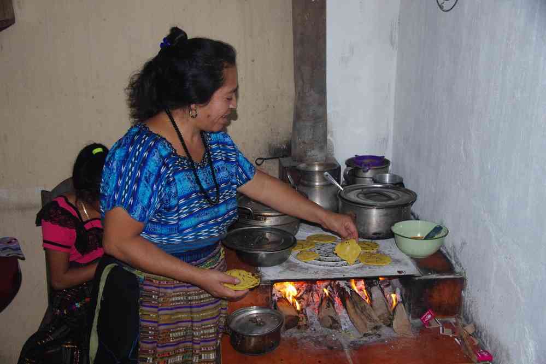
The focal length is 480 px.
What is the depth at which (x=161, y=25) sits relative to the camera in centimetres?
400

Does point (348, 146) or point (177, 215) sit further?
point (348, 146)

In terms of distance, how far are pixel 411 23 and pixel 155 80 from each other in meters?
2.50

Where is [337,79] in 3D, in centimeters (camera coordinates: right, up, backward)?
(57, 90, -422)

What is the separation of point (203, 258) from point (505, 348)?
158 cm

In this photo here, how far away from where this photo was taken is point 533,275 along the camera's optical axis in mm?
2100

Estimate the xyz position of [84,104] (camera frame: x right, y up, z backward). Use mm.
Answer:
(-1603, 664, -4074)

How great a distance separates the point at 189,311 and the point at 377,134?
8.91 feet

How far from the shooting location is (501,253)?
7.86 ft

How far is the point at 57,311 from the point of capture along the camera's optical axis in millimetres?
2762

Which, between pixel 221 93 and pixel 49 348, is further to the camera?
pixel 49 348

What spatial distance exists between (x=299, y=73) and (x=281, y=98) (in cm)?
35

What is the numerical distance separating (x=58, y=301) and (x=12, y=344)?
7.57 ft

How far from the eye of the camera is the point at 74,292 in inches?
110

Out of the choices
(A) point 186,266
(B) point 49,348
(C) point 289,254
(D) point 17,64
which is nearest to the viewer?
(A) point 186,266

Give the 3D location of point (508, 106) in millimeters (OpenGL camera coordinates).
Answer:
(1142, 368, -2322)

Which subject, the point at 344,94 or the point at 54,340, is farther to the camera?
the point at 344,94

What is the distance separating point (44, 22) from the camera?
12.6 feet

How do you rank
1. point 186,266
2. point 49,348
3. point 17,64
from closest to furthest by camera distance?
point 186,266 → point 49,348 → point 17,64

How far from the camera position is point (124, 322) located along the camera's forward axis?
2133 millimetres

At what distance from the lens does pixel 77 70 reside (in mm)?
3980

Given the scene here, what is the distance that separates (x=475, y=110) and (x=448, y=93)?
0.40 meters

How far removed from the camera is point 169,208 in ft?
6.62
